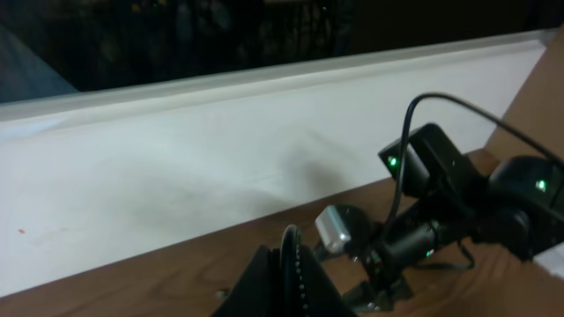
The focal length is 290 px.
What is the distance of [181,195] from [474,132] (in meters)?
0.886

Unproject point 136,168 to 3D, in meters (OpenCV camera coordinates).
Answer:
(-0.260, 0.017, 0.502)

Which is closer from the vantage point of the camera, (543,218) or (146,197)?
(543,218)

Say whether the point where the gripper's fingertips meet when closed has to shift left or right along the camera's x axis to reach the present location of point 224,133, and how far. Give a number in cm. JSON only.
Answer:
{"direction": "left", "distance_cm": 10.9}

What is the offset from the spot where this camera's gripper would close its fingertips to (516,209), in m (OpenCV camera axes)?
(0.195, 0.008, 0.141)

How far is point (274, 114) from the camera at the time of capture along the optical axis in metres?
0.548

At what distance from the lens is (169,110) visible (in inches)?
18.13

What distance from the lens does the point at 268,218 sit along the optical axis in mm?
740

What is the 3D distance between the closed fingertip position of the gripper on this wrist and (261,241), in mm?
618

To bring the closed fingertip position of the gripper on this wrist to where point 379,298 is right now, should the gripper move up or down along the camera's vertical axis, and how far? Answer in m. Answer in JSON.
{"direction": "down", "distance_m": 0.112}

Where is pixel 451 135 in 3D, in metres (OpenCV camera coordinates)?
(0.504, -0.071, 0.855)

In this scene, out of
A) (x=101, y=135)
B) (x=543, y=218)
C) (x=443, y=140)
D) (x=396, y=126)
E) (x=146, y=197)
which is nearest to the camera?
(x=543, y=218)

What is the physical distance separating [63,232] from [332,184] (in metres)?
0.598

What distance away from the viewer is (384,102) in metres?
0.647

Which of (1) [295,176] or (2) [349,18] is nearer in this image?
(2) [349,18]

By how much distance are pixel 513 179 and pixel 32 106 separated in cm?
60.1

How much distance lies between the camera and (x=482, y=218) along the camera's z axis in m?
0.253

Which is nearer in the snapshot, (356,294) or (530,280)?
(356,294)

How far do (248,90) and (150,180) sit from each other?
24.7cm

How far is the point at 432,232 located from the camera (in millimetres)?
301

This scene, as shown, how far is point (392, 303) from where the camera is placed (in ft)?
1.031

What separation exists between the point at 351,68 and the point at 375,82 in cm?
7.3

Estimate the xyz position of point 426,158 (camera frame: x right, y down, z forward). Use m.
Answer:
(0.147, 0.000, 0.293)

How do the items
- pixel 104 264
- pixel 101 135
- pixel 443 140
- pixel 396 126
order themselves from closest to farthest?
pixel 443 140, pixel 101 135, pixel 104 264, pixel 396 126

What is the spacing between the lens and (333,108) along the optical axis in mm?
597

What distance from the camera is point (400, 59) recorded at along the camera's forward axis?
598 mm

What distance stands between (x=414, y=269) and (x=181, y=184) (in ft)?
1.795
